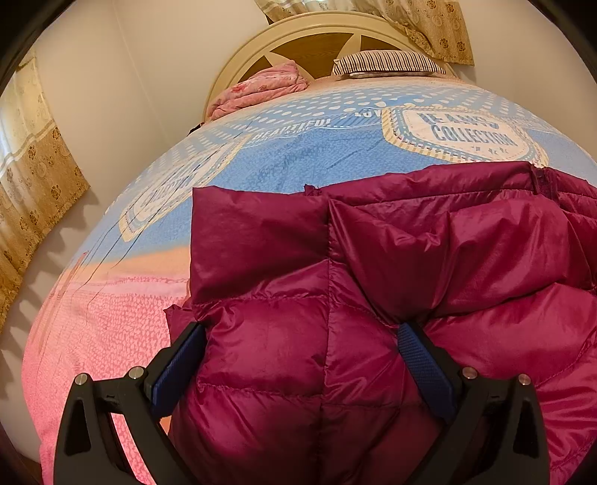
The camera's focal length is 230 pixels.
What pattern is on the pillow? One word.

Stripes

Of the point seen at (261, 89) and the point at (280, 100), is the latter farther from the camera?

No.

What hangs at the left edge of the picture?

A gold patterned curtain

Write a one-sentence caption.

A gripper holds a shiny maroon quilted garment over a bed with a blue and pink cover.

